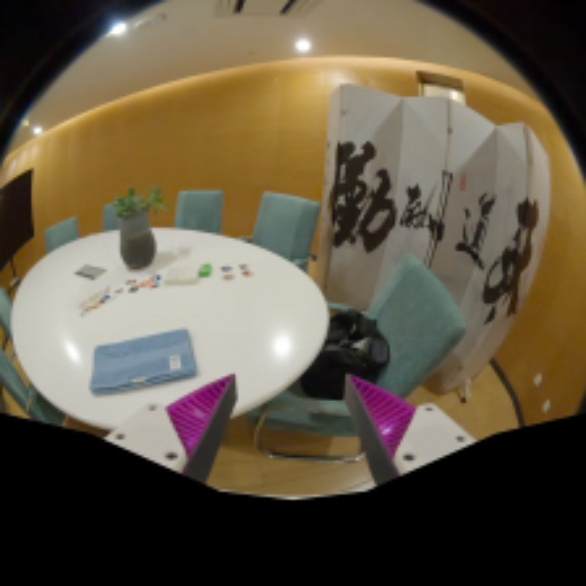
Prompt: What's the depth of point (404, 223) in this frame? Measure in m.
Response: 1.37 m

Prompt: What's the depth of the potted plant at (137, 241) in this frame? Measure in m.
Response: 0.87 m

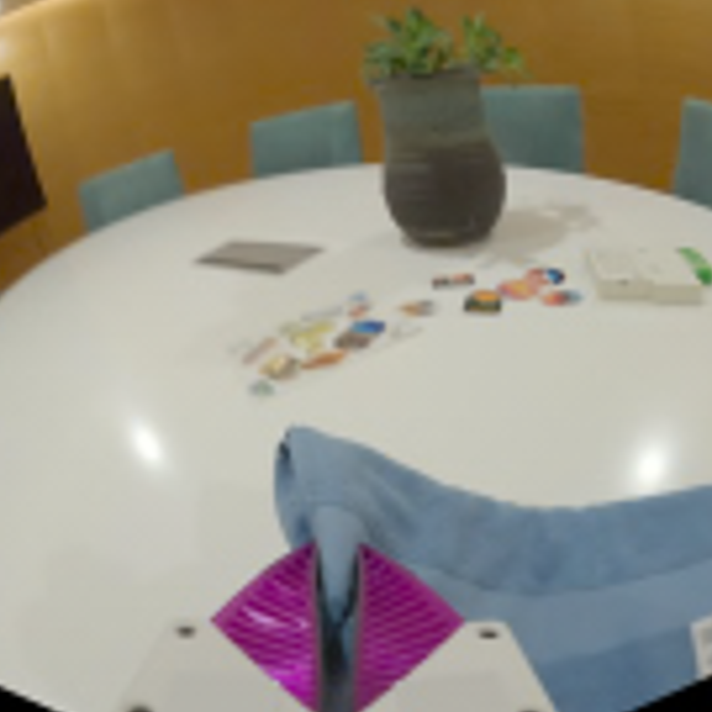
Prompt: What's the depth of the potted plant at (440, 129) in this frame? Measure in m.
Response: 0.61 m

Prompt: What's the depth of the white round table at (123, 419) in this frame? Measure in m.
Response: 0.50 m

